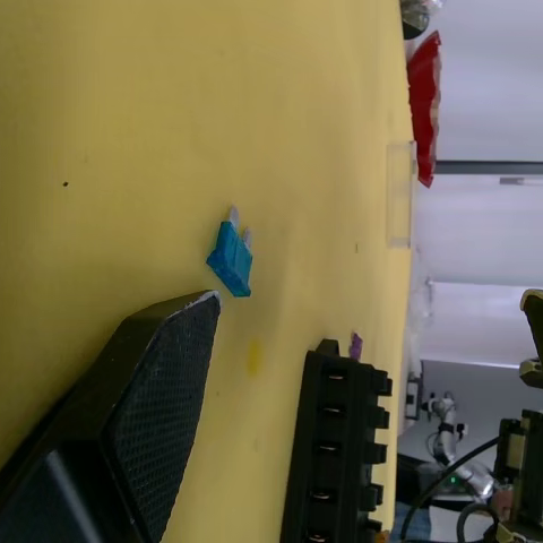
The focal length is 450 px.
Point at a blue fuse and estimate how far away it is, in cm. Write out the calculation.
Location: (230, 259)
Edges: (228, 287), (231, 208)
Apparent span = √((231 - 228)² + (287 - 208)²) = 79 px
Real span ≈ 2.1 cm
Distance from the camera = focal length · real span / apparent span = 450 · 2.1 / 79 = 12.0 cm
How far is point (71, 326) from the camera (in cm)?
7.1
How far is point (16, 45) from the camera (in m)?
0.063
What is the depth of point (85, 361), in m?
0.074
